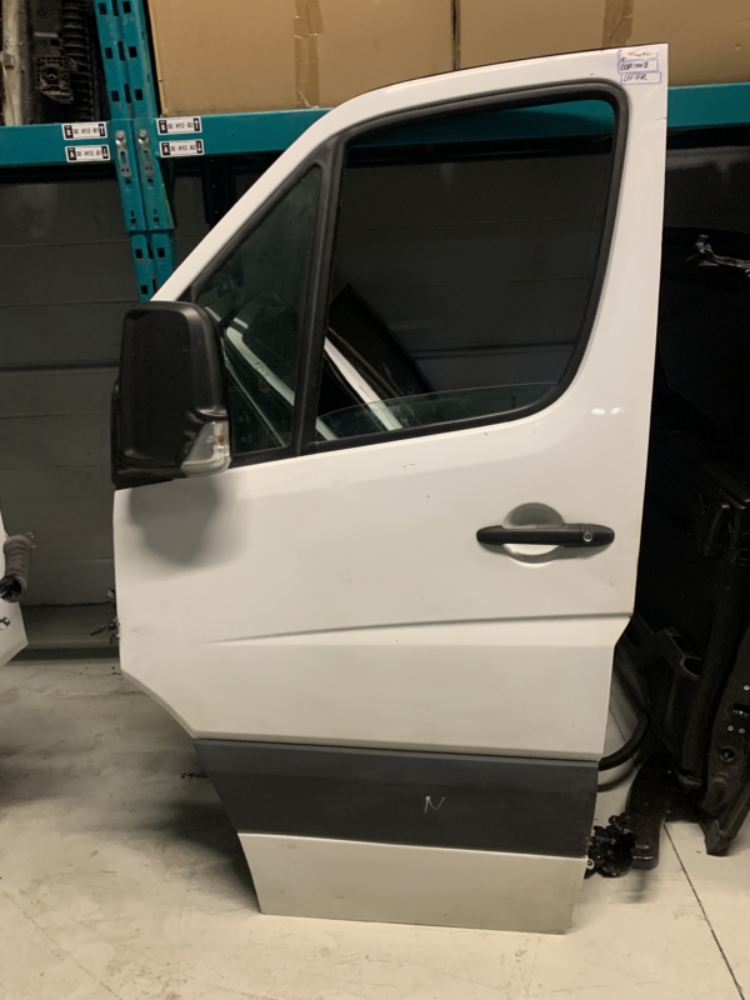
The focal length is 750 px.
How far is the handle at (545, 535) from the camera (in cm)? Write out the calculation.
Endpoints: (476, 535), (614, 535)
Real span: about 24.2 cm
Span in the image = 614 - 476 = 138 px
Distance from the camera = focal length * real span / span in the image = 750 * 24.2 / 138 = 131.5 cm
